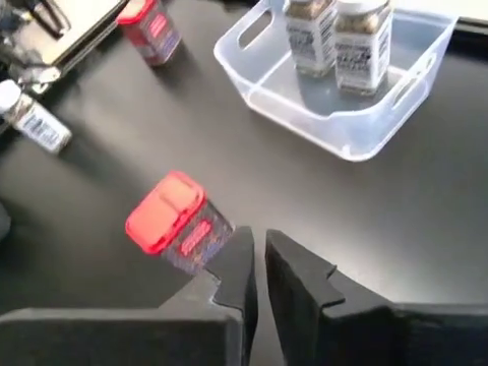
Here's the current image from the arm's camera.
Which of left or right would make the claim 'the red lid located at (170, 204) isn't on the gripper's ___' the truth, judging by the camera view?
right
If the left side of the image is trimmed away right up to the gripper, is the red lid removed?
yes
